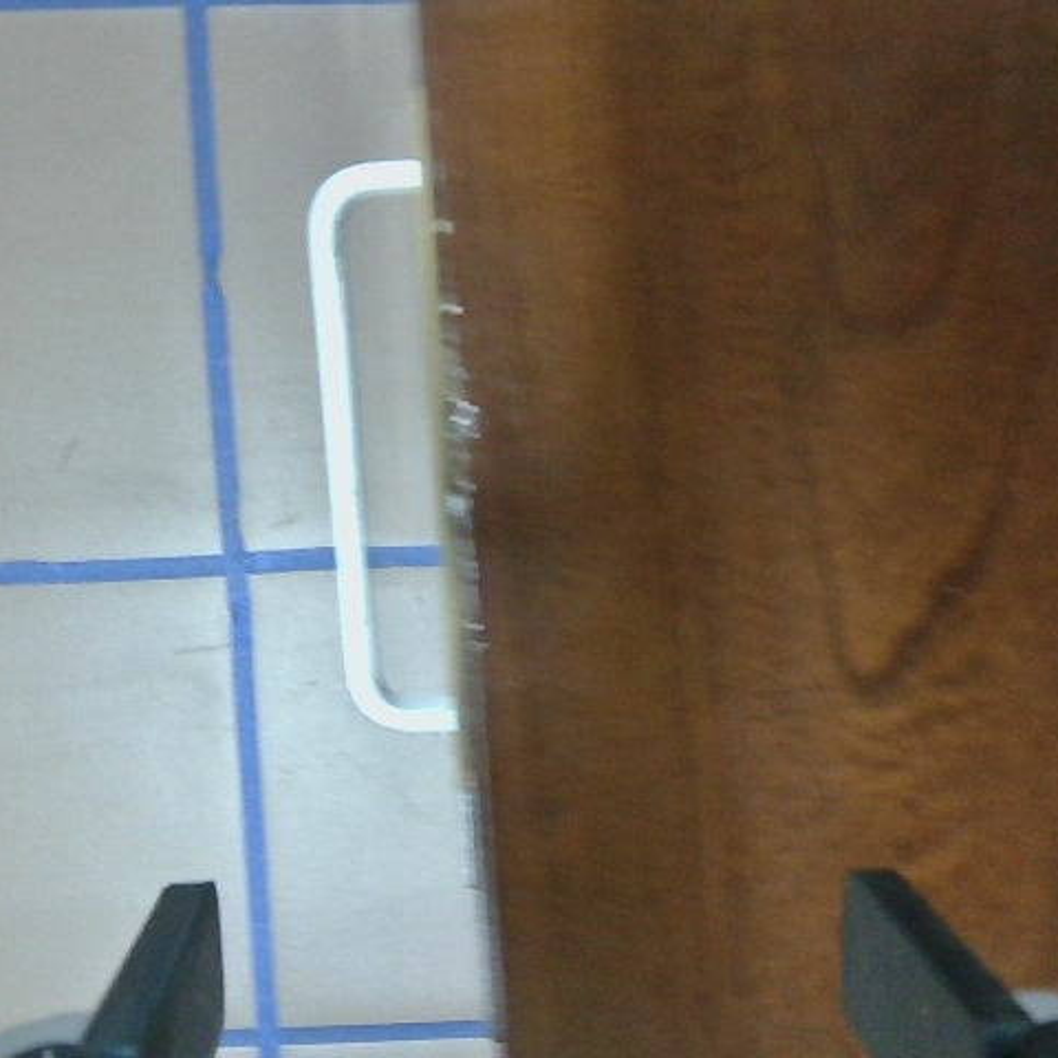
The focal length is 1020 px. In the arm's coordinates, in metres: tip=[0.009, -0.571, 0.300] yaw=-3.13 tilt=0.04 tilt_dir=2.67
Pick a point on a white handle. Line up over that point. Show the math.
White handle: pixel (378, 177)
Spot straight below the gripper: (482, 712)
Gap right in the picture: about -0.028 m
Gap up in the picture: about 0.172 m
Picture right, in the arm's axes = (cos(yaw), sin(yaw)) = (cos(-3.13), sin(-3.13)) = (-1.000, -0.012)
Picture up, in the arm's axes = (-sin(yaw), cos(yaw)) = (0.012, -1.000)
Move = gap right * picture right + gap up * picture up = -0.028 * (-1.000, -0.012) + 0.172 * (0.012, -1.000) = (0.030, -0.172) m
Goal = tip + move = (0.009, -0.571) + (0.030, -0.172) = (0.039, -0.743) m
Length of the move = sqrt(0.030^2 + (-0.172)^2) = 0.175 m
Lined up already (within 0.02 m)? 0.175 >= 0.02, so no
